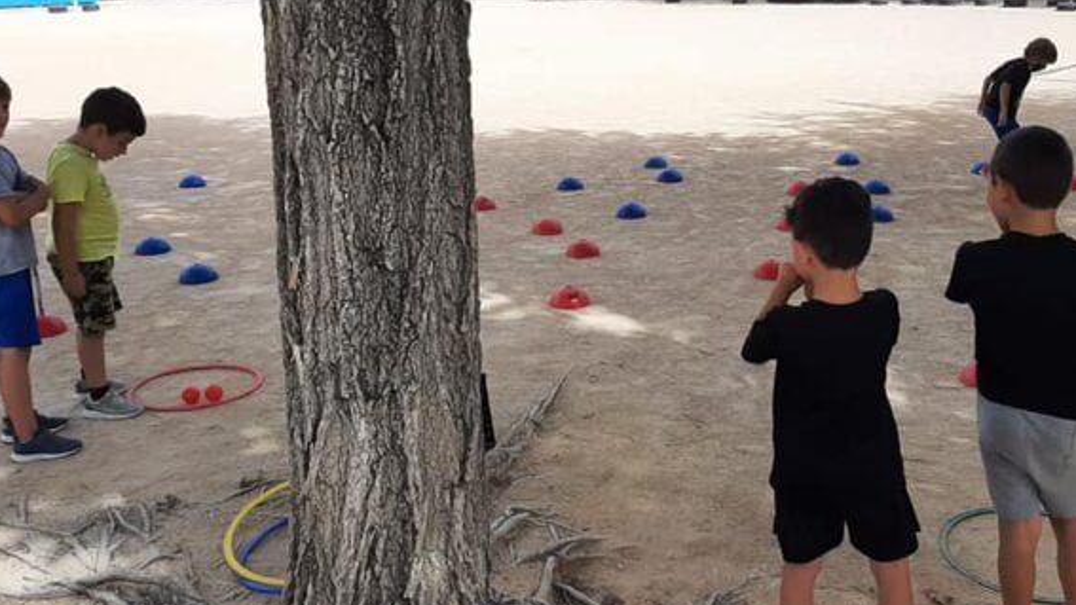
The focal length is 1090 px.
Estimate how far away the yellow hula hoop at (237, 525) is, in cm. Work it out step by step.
Opposite edges: (282, 480), (278, 593)
Actual size ≈ 36.1 cm
Apparent size = √((282 - 278)² + (593 - 480)²) = 113 px
Distance = focal length · actual size / apparent size = 1090 · 36.1 / 113 = 348.2 cm
